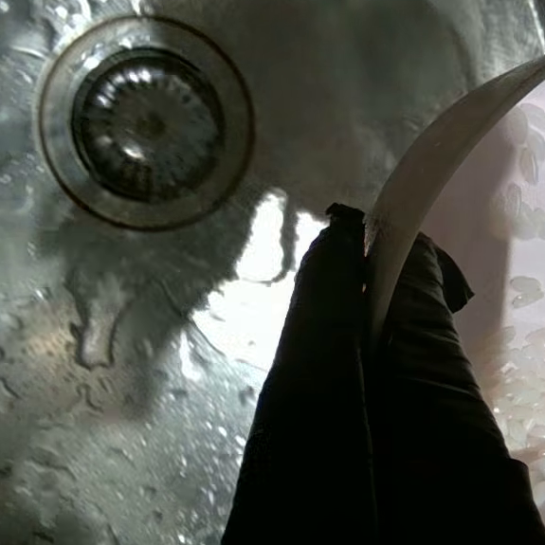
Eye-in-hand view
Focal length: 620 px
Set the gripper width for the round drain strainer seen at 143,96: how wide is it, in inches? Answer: 4.4in
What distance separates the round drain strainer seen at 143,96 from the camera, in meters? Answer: Somewhere near 0.329m.
